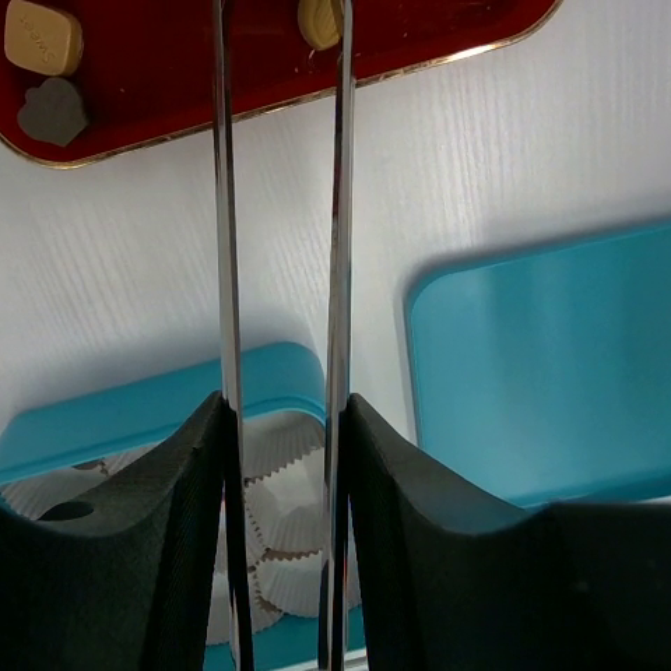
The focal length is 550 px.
In the image, should the red tray located at column 143, row 77 move up or down to reach the blue lid located at column 578, row 366?
Down
Does the blue lid located at column 578, row 366 have to shift right or left so it's in the horizontal middle of the photo?
Left
Looking across the image horizontally, which side of the red tray located at column 143, row 77 are the gripper fingers on?
Right
